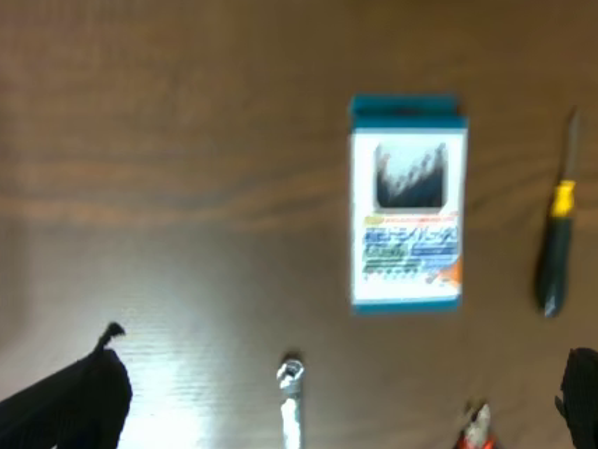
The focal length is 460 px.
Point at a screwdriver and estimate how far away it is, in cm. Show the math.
Location: (558, 234)
Edges: (547, 317), (567, 120)
Size in pixels = sqrt((567 - 547)**2 + (317 - 120)**2) = 198 px
Physical size ~ 14.7 cm
Depth = focal length * physical size / size in pixels = 460 * 14.7 / 198 = 34.2 cm
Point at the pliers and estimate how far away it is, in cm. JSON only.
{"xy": [474, 445], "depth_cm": 35.2}
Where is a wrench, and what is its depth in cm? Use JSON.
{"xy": [291, 371], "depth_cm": 33.4}
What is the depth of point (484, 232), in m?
0.340
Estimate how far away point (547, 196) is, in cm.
34.2
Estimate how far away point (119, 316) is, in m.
0.315
